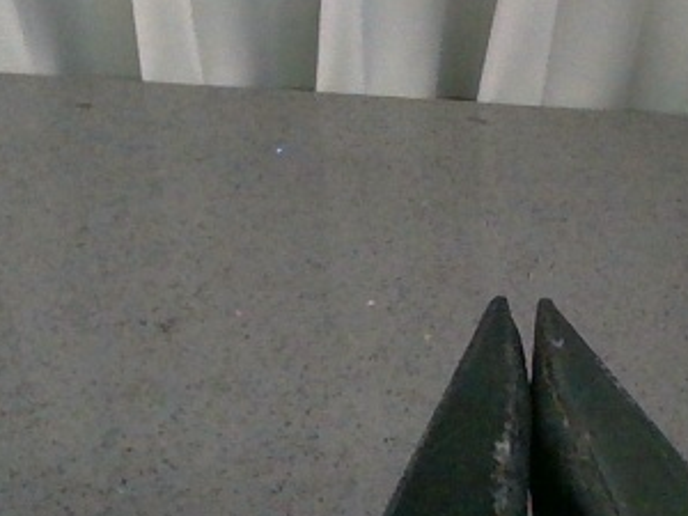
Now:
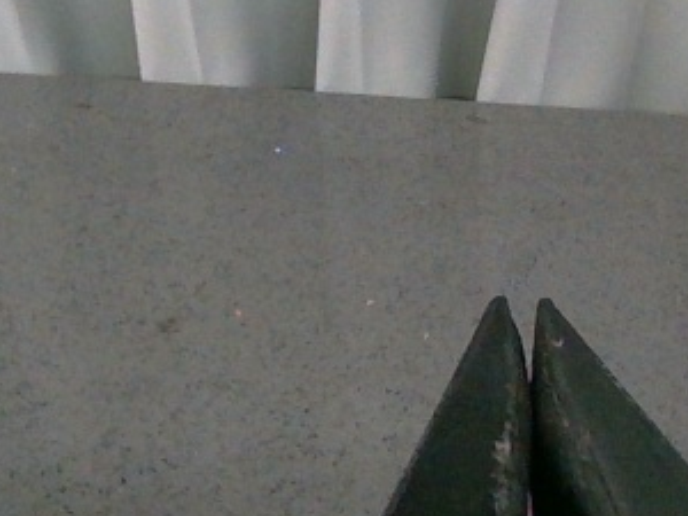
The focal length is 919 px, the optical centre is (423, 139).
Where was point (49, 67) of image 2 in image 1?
[49, 67]
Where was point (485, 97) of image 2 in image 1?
[486, 98]
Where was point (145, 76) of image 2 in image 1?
[146, 77]
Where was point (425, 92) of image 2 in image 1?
[426, 93]
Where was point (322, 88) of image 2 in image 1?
[323, 88]
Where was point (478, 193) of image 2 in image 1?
[479, 194]
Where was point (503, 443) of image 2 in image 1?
on the gripper
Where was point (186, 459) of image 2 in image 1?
[187, 460]
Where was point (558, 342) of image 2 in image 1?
on the gripper
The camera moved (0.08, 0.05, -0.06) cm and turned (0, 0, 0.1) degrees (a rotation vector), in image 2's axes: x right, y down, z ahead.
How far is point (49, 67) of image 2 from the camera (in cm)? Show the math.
Same point in image 1: (49, 67)
Lens distortion: small
With the camera's turn undone = (49, 67) rotated by (0, 0, -0.1) degrees = (49, 68)
Disparity in y = 68 - 67 = 1 px, too small to triangulate
Depth by eye: about 69.3 cm
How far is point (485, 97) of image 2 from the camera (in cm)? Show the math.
Same point in image 1: (486, 98)
Lens distortion: small
With the camera's turn undone = (486, 98) rotated by (0, 0, -0.1) degrees = (486, 98)
Disparity in x = 486 - 485 = 1 px, too small to triangulate
Depth by eye: about 67.2 cm
